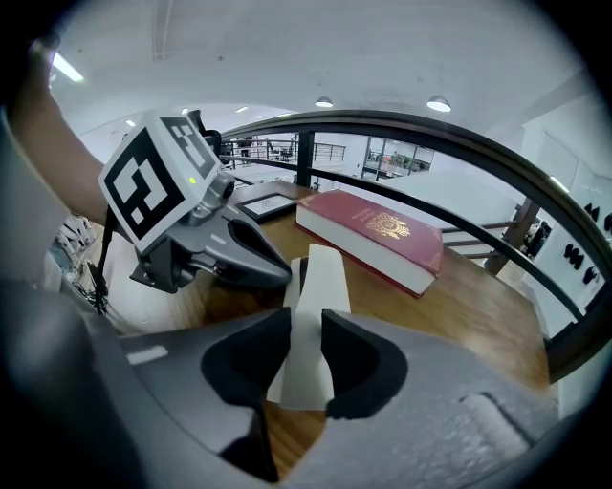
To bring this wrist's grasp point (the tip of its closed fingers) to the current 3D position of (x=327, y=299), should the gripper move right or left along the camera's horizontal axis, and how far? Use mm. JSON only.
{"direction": "right", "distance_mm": 27}

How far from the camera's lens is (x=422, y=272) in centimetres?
15.9

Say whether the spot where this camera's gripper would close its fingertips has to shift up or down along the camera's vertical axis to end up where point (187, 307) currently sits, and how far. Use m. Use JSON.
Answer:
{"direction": "down", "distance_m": 0.031}

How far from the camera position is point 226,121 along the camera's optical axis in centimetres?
344.5

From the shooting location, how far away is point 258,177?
3.853 meters

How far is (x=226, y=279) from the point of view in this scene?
128 mm

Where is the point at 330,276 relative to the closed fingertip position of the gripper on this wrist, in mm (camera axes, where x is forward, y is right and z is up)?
(39, 32, 16)

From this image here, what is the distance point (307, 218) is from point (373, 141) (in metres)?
6.077

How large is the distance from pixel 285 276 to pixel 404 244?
0.586ft

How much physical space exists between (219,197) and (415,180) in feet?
6.807

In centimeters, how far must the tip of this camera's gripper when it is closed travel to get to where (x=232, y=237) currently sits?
8.7

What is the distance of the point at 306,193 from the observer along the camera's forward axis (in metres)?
0.489

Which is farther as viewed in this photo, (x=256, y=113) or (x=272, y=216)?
(x=256, y=113)

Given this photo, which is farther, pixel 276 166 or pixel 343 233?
pixel 276 166

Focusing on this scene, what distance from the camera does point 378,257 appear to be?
20.3cm

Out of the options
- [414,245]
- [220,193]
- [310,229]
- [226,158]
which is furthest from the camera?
[226,158]

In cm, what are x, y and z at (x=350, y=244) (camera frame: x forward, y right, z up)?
(23.3, 7.4, -0.7)

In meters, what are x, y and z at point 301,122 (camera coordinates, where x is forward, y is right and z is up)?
(0.484, -0.016, 0.475)

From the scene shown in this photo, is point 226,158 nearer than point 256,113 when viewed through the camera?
Yes

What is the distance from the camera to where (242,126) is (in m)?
0.769

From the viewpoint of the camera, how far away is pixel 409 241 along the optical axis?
0.658ft

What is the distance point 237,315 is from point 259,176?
4.378 metres

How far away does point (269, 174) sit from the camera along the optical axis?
4.003m

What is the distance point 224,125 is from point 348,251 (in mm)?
5605

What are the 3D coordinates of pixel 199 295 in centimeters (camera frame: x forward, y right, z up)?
(15.9, -14.1, -7.3)

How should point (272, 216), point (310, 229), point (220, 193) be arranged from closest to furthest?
point (220, 193), point (310, 229), point (272, 216)

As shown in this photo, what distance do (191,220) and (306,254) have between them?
179 mm
